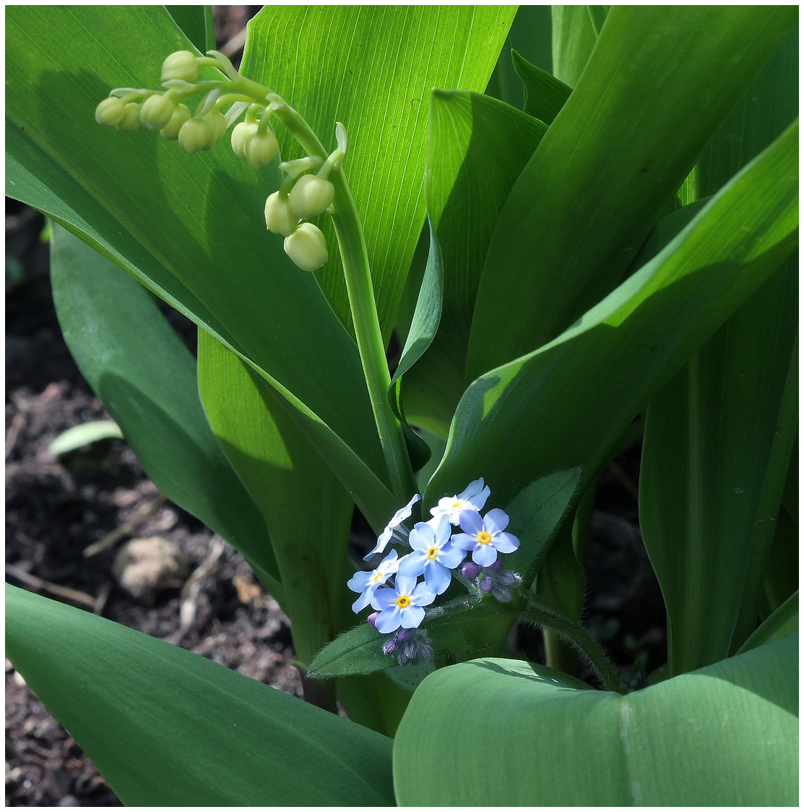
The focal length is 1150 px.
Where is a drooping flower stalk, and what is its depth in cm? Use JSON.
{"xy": [280, 203], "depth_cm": 16.3}
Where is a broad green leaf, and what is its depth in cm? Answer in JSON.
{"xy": [727, 421], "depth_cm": 20.2}
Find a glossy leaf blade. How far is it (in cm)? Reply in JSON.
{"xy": [626, 341], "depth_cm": 16.7}
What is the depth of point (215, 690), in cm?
17.0
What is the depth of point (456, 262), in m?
0.200
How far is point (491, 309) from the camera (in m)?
0.191
